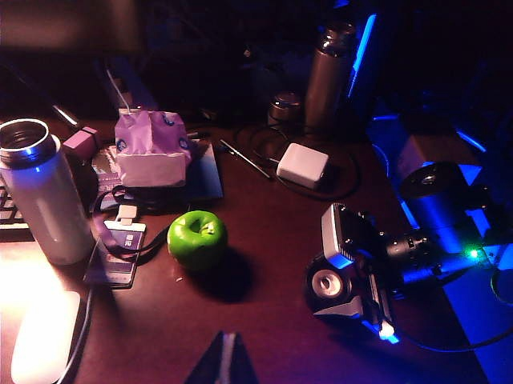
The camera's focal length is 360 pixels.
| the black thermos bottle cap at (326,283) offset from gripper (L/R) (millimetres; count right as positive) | +88 |
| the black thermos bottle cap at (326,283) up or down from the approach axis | down |
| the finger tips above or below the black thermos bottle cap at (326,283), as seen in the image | below |
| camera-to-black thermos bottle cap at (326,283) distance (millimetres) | 471 |
